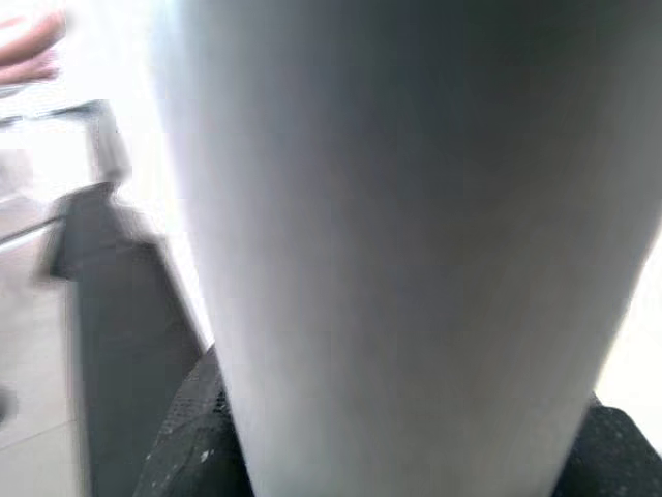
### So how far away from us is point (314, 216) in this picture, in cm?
4.2 centimetres.

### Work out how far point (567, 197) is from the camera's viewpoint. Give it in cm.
4.2 centimetres.

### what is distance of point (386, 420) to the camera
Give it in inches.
2.1 inches.

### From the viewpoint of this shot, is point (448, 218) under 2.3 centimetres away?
No.

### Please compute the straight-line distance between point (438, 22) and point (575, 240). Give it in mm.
27 millimetres.

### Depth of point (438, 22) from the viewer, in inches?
1.3 inches.

